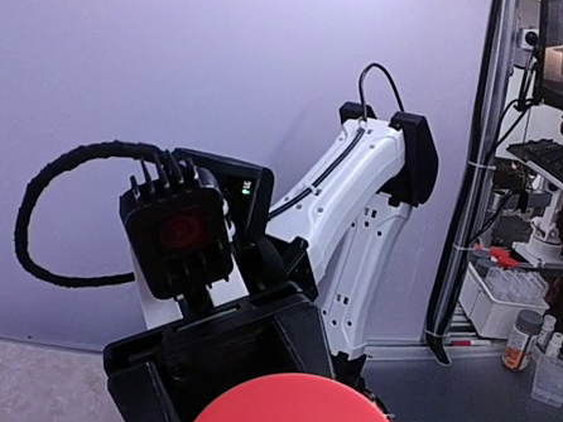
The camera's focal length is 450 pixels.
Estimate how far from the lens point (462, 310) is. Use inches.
36.5 in from the camera.

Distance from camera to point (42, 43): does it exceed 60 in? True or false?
false

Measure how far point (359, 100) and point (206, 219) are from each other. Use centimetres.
Best guess: 53.9 cm.

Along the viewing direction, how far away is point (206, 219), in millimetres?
It's roughly 155 mm from the lens.

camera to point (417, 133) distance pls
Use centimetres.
Its depth is about 42.8 cm.

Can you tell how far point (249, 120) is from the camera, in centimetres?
Maybe 64.6 cm.

